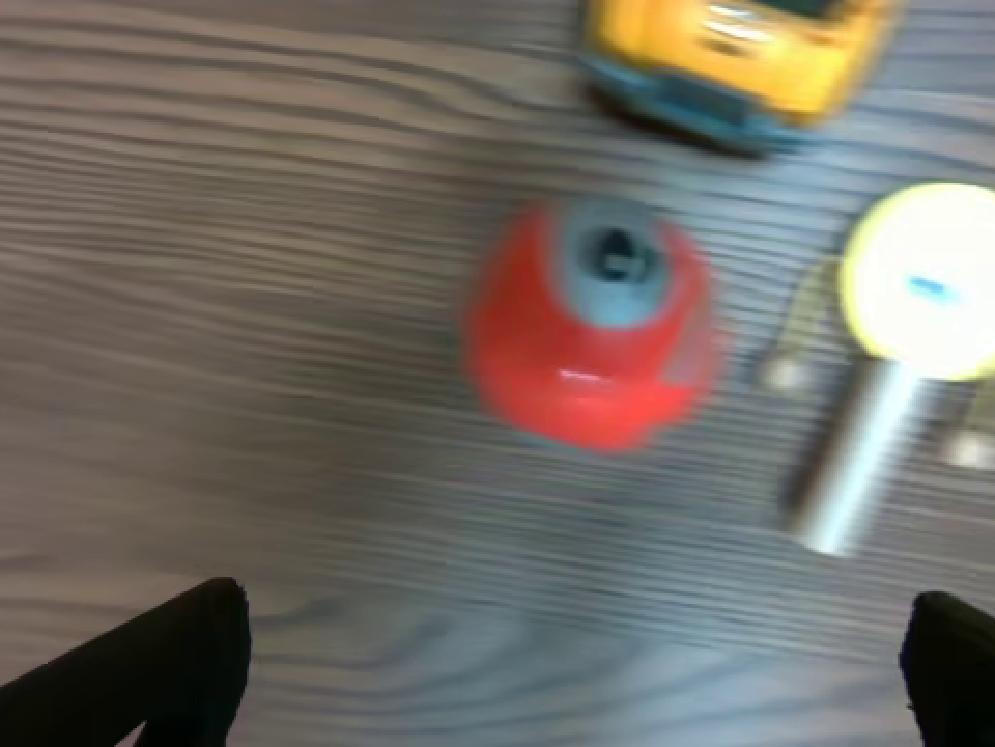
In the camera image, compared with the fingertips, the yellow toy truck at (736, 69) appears higher.
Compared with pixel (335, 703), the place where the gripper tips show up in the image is higher.
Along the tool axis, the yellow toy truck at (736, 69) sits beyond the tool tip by 3 in.
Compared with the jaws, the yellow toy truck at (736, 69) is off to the right.
